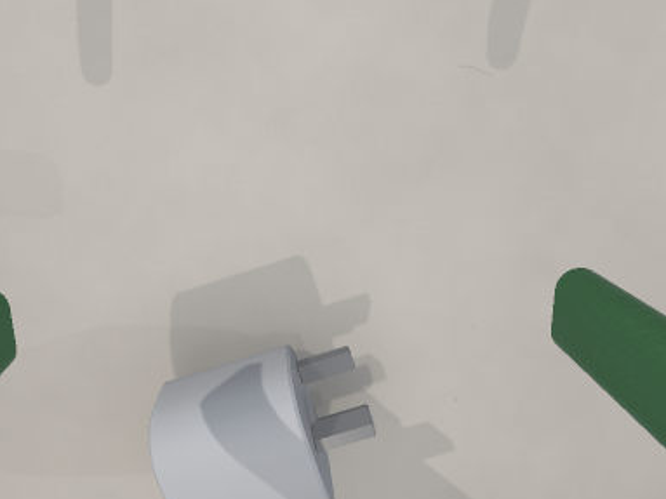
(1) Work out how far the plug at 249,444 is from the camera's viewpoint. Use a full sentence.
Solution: The plug at 249,444 appears at a camera distance of 14.0 centimetres.
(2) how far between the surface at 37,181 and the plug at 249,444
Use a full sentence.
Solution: A string stretched from the surface at 37,181 to the plug at 249,444 would measure 10.1 centimetres.
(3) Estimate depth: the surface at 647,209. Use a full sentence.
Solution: From where the picture was taken, the surface at 647,209 is about 17.4 centimetres away.
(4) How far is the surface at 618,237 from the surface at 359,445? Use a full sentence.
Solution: The distance from the surface at 618,237 to the surface at 359,445 is 11.2 centimetres.
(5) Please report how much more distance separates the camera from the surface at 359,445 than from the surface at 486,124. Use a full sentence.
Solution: The range offset of the surface at 359,445 beyond the surface at 486,124 is 3.1 centimetres.
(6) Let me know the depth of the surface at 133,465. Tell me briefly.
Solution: The depth of the surface at 133,465 is 18.3 centimetres.
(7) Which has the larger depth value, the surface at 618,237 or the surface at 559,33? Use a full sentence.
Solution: Looking at the surface at 618,237 and the surface at 559,33, the one further back is the surface at 618,237.
